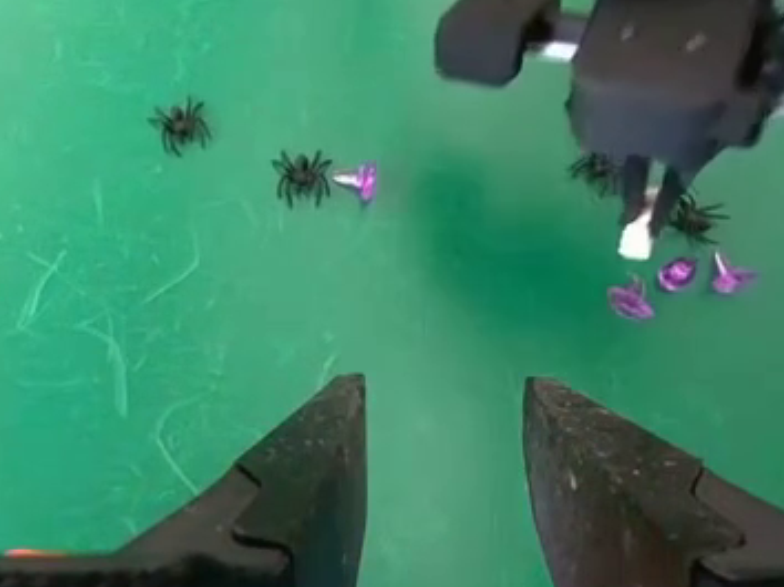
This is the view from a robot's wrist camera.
<question>How far left or right of the fingertips is the trinket @ (x=638, y=238)? Report lengths in centimetres. No need to be exact. Just the number. Use signs: + is right.</question>
<answer>+11</answer>
<question>how far ahead along the gripper direction is the trinket @ (x=638, y=238)
Report lengths in centimetres. No need to be exact. Just the number.</question>
<answer>23</answer>
